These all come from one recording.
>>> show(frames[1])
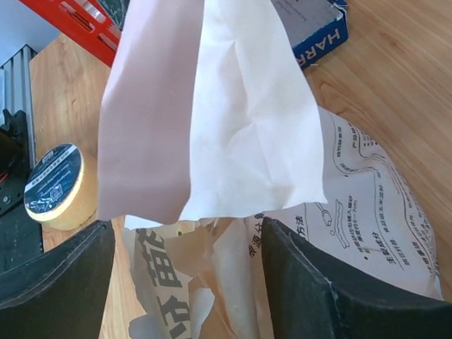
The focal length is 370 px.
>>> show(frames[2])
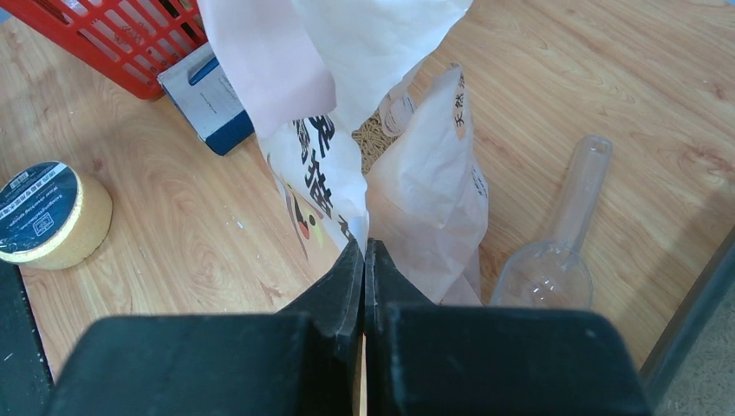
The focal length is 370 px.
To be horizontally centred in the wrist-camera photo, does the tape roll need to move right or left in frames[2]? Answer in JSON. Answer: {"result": "right"}
